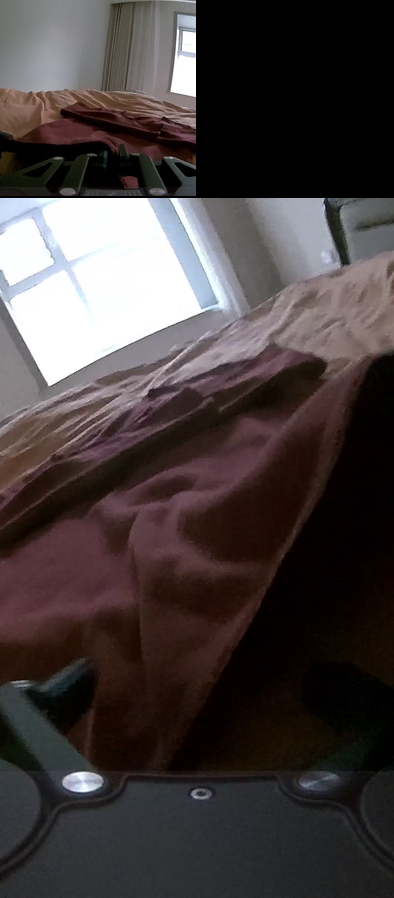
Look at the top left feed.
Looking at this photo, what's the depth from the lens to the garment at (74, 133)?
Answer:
1.2 feet
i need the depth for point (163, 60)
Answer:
8.6 feet
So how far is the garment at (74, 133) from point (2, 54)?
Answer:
5.3 feet
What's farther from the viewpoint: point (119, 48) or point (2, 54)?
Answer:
Point (119, 48)
